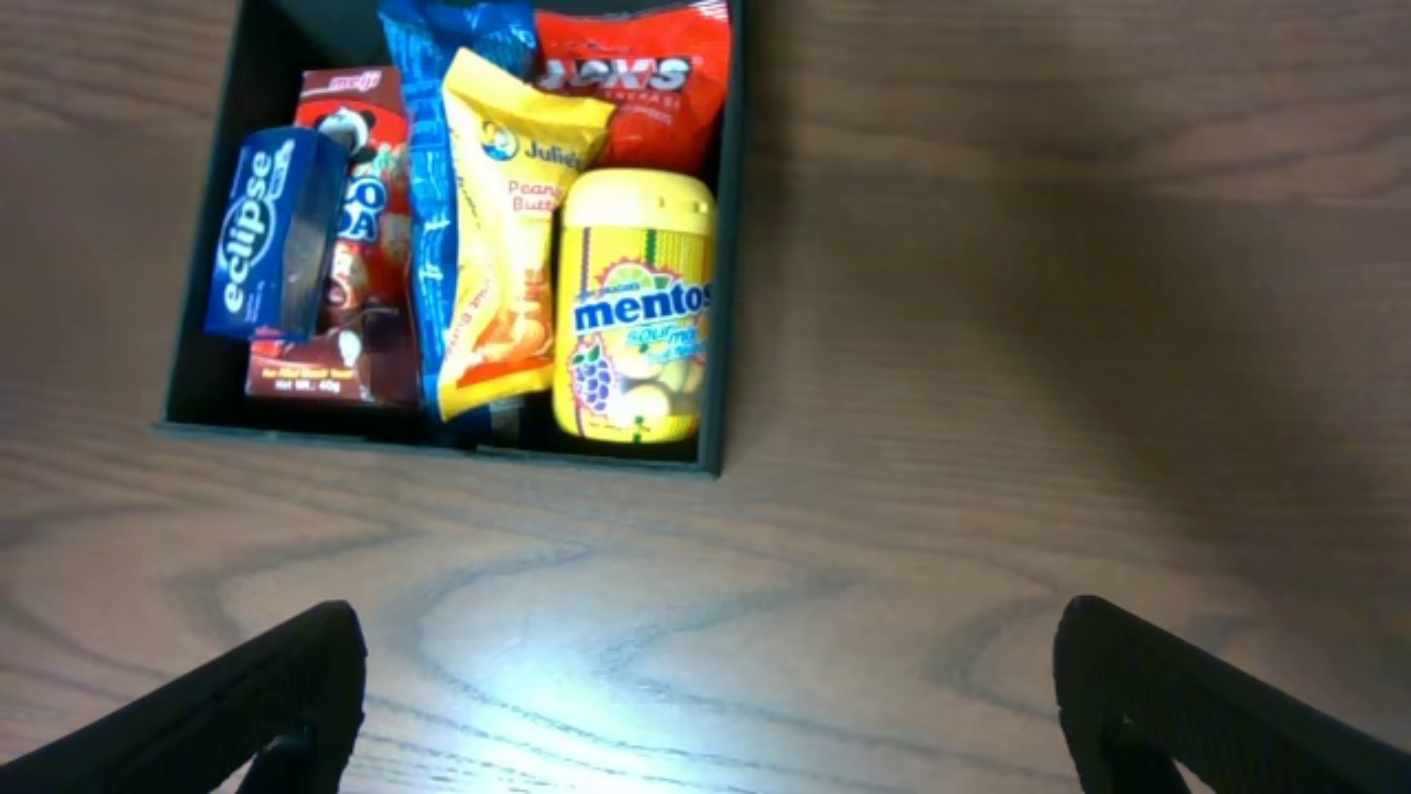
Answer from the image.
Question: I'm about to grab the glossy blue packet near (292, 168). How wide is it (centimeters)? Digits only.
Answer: 4.0

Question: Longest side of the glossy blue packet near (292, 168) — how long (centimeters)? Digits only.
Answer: 7.6

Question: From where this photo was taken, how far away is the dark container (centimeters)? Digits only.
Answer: 30.0

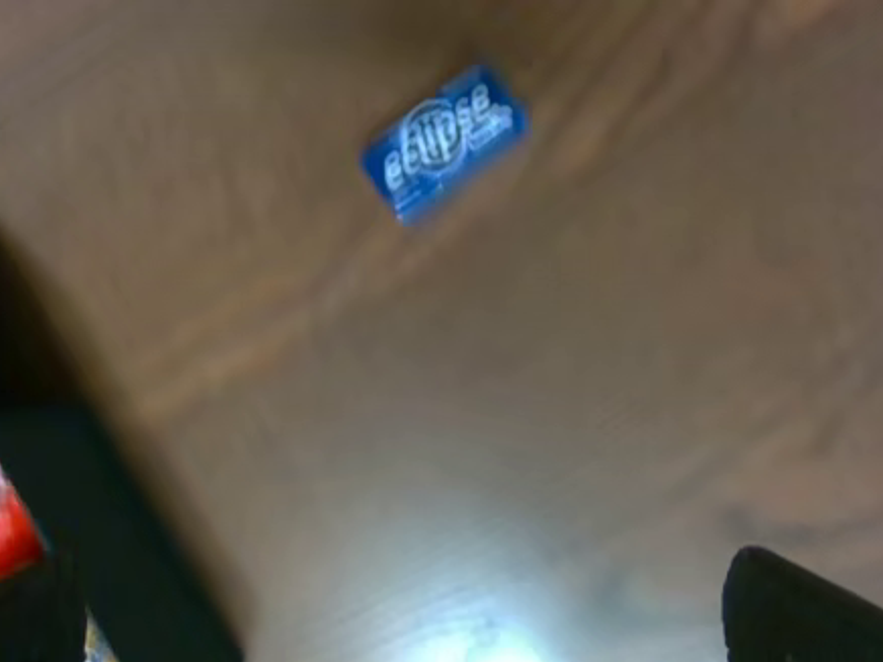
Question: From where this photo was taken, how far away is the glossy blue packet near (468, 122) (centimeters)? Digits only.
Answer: 30.9

